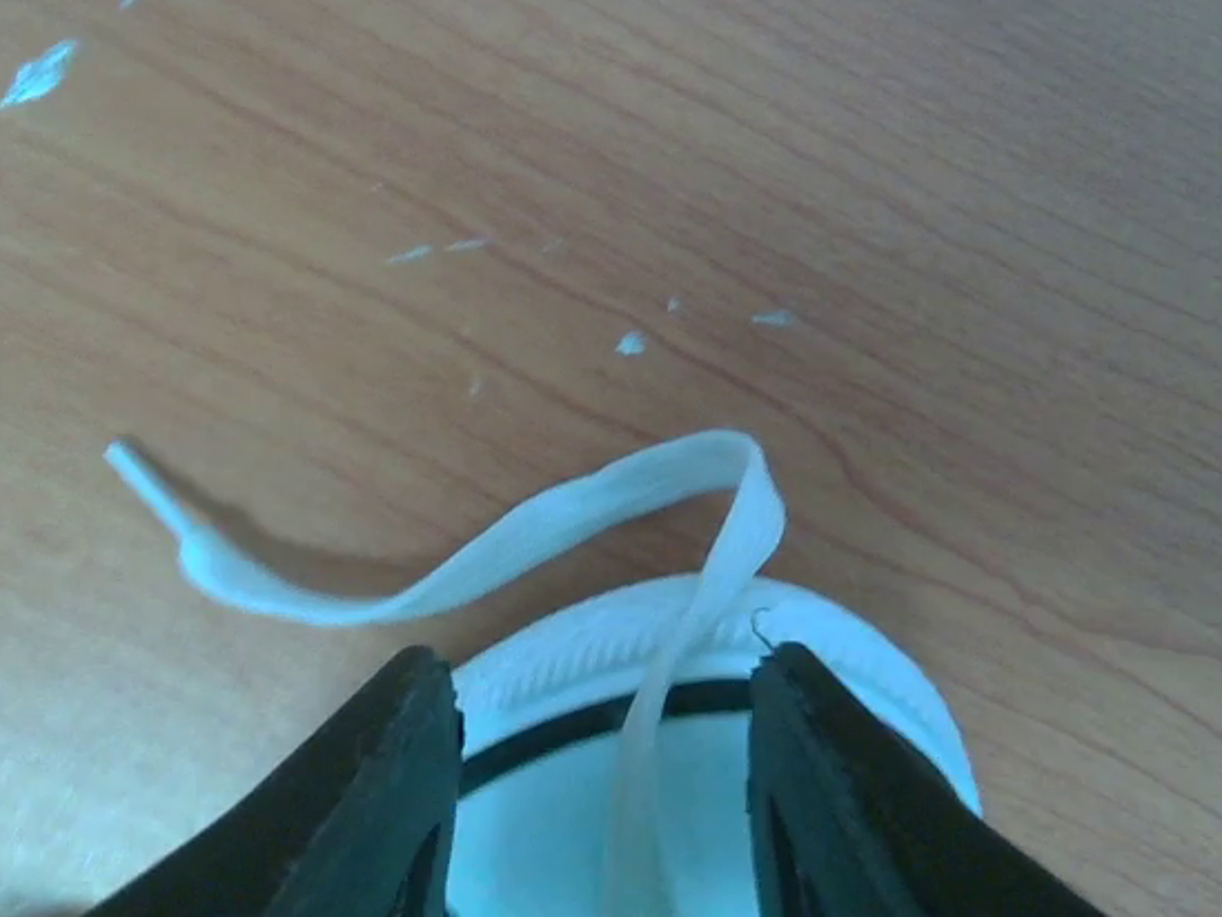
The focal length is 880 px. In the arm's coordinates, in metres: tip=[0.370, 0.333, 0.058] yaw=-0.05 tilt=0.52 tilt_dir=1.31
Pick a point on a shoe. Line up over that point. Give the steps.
Shoe: at (708, 744)
Spot straight below the gripper: (585, 646)
Gap right in the picture ≈ 0.015 m
Gap up in the picture ≈ -0.010 m
Picture right, in the arm's axes = (cos(yaw), sin(yaw)) = (cos(-0.05), sin(-0.05)) = (0.999, -0.050)
Picture up, in the arm's axes = (-sin(yaw), cos(yaw)) = (0.050, 0.999)
Move = gap right * picture right + gap up * picture up = 0.015 * (0.999, -0.050) + (-0.010) * (0.050, 0.999) = (0.014, -0.011) m
New position = tip + move = (0.370, 0.333) + (0.014, -0.011) = (0.384, 0.322) m
Distance to move = sqrt(0.014^2 + (-0.011)^2) = 0.018 m
Lined up to begin with (within 0.02 m)? 0.018 < 0.02, so yes
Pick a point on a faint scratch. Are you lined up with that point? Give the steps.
Faint scratch: at (41, 76)
Spot straight below the gripper: (585, 646)
Gap right in the picture ≈ -0.083 m
Gap up in the picture ≈ 0.081 m
Picture right, in the arm's axes = (cos(yaw), sin(yaw)) = (cos(-0.05), sin(-0.05)) = (0.999, -0.050)
Picture up, in the arm's axes = (-sin(yaw), cos(yaw)) = (0.050, 0.999)
Move = gap right * picture right + gap up * picture up = -0.083 * (0.999, -0.050) + 0.081 * (0.050, 0.999) = (-0.079, 0.085) m
New position = tip + move = (0.370, 0.333) + (-0.079, 0.085) = (0.291, 0.418) m
Distance to move = sqrt((-0.079)^2 + 0.085^2) = 0.116 m
Lined up (within 0.02 m)? 0.116 >= 0.02, so no
